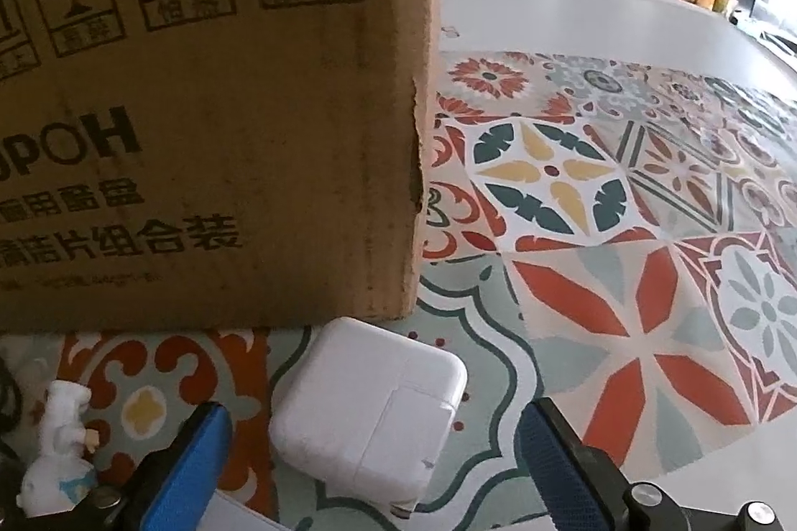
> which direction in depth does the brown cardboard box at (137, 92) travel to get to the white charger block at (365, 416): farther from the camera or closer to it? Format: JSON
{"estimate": "farther"}
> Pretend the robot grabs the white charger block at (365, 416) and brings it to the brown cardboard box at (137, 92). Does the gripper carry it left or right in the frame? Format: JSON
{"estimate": "left"}
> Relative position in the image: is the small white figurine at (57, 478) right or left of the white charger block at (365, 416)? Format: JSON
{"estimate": "left"}
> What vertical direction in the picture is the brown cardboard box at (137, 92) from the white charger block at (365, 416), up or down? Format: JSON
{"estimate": "up"}
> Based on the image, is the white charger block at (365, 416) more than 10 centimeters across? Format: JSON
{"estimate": false}
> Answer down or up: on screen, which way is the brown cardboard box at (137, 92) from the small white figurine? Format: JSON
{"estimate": "up"}
